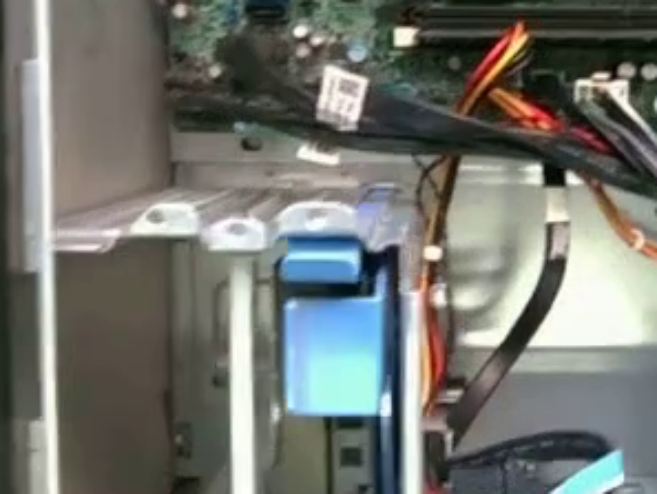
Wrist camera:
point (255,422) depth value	8.3 inches.
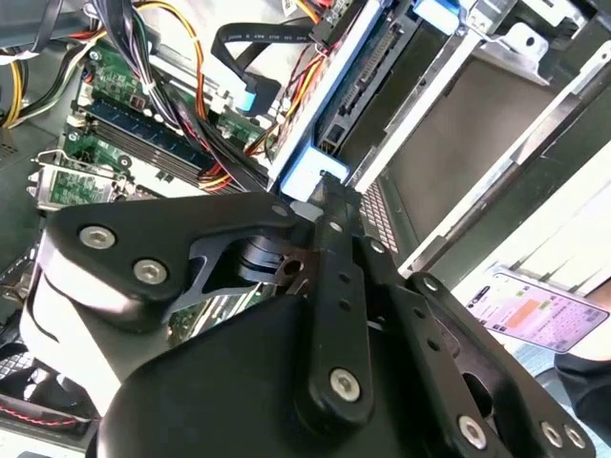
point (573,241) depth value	14.8 inches.
